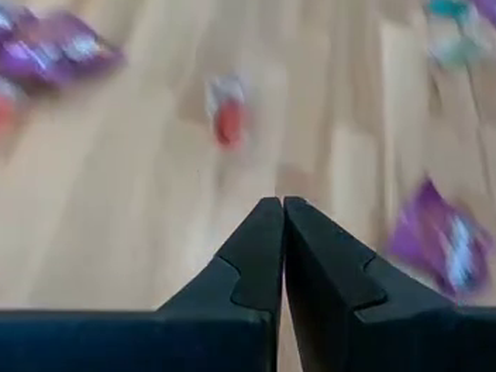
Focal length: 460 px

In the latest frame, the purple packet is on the right.
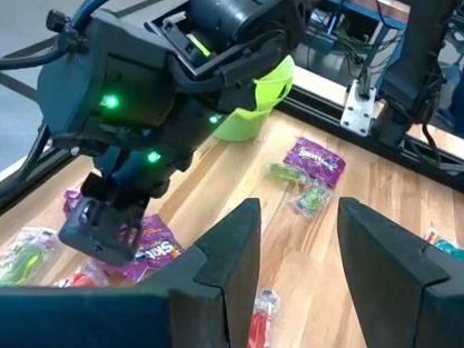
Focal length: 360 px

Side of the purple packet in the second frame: right.
